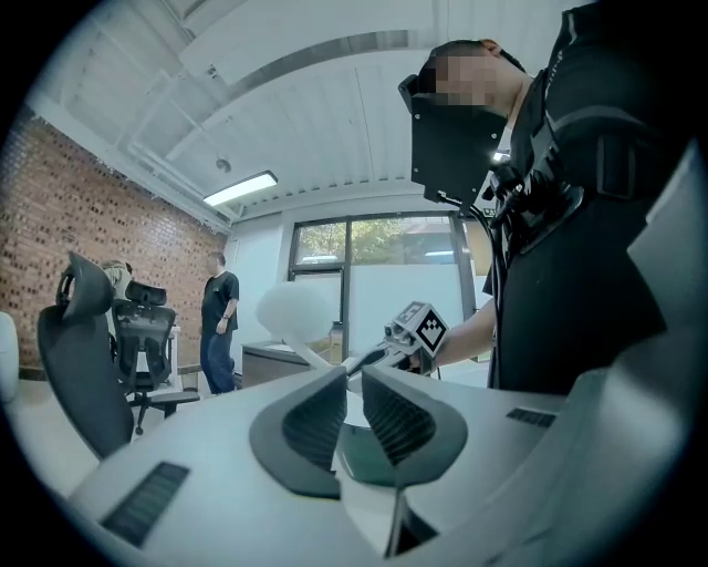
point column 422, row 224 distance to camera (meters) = 3.42
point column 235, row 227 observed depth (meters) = 3.65
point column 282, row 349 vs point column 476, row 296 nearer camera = point column 282, row 349
